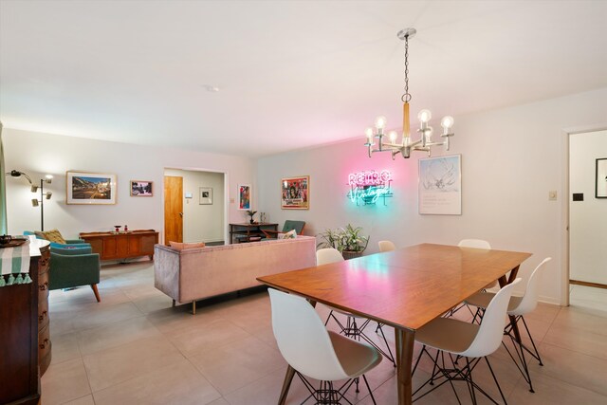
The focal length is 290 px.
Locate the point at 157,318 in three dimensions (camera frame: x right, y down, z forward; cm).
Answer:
(-158, 126, 311)

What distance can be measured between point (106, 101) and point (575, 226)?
677 cm

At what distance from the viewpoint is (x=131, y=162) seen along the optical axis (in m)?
6.04

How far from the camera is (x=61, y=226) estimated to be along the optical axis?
5.28 metres

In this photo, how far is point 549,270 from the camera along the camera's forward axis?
353cm

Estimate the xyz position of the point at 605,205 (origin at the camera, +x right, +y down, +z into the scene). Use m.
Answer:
(4.30, 0.04, 4.07)

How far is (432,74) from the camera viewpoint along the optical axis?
9.27 ft

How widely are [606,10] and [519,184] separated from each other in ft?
7.32

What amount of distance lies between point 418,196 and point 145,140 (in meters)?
5.29

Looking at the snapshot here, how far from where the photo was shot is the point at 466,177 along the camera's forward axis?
13.5ft

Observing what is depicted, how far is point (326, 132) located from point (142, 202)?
4244 millimetres

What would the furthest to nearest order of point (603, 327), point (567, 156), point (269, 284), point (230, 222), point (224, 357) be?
point (230, 222) → point (567, 156) → point (603, 327) → point (224, 357) → point (269, 284)

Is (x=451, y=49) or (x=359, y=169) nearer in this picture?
(x=451, y=49)

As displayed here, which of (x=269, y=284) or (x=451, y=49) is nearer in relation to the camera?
(x=269, y=284)

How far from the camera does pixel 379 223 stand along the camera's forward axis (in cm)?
512

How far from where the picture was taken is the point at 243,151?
6.93 m

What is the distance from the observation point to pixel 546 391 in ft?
6.17

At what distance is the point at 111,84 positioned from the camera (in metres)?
3.03

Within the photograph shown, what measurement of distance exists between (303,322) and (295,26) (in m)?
1.96

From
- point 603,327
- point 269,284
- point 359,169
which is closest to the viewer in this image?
point 269,284

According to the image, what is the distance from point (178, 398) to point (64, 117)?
14.2 feet

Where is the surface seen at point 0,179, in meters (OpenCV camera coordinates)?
(-3.72, -0.28, 3.51)

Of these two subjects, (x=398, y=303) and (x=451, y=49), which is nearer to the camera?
(x=398, y=303)
